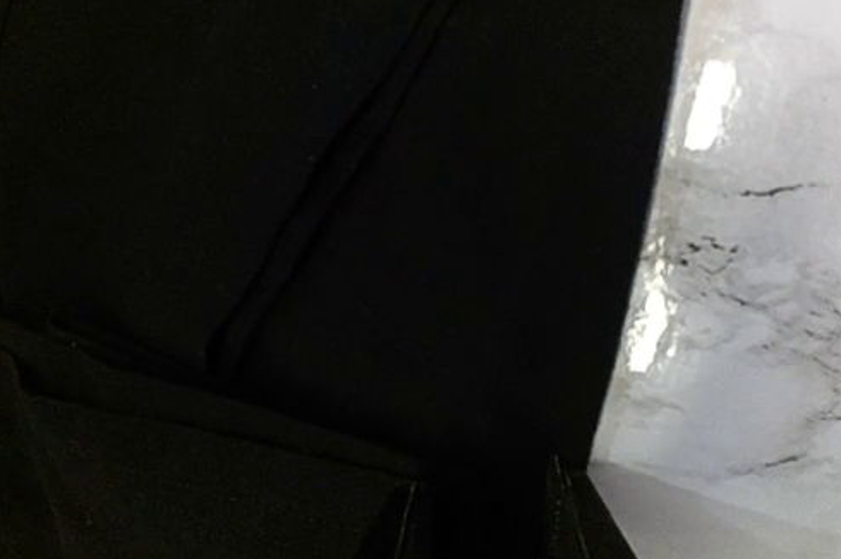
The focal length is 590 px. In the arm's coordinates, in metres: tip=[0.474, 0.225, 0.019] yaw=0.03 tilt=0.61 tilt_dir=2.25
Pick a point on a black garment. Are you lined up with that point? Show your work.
Black garment: pixel (306, 90)
Going straight down, the gripper lands at: (497, 494)
Gap right in the picture ~ -0.040 m
Gap up in the picture ~ 0.077 m
Picture right, in the arm's axes = (cos(yaw), sin(yaw)) = (cos(0.03), sin(0.03)) = (1.000, 0.030)
Picture up, in the arm's axes = (-sin(yaw), cos(yaw)) = (-0.030, 1.000)
Move = gap right * picture right + gap up * picture up = -0.040 * (1.000, 0.030) + 0.077 * (-0.030, 1.000) = (-0.042, 0.076) m
Target = tip + move = (0.474, 0.225) + (-0.042, 0.076) = (0.432, 0.301) m
Distance to move = sqrt((-0.042)**2 + 0.076**2) = 0.087 m
Lined up (within 0.02 m)? 0.087 >= 0.02, so no
